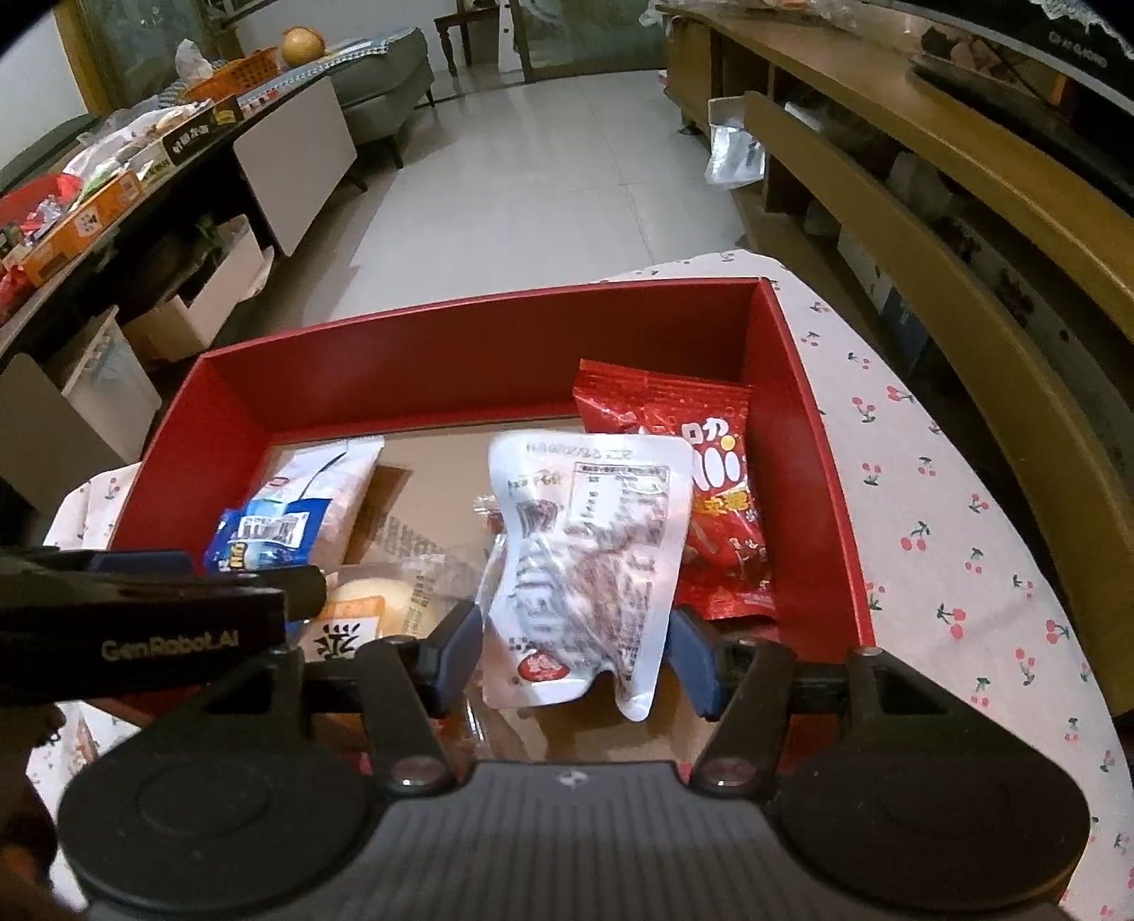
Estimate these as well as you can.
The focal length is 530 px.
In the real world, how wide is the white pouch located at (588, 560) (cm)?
4.9 cm
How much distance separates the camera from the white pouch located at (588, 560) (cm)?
14.2 cm
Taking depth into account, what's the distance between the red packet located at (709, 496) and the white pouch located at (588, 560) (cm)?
7.3 cm
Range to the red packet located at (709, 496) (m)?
0.195 m
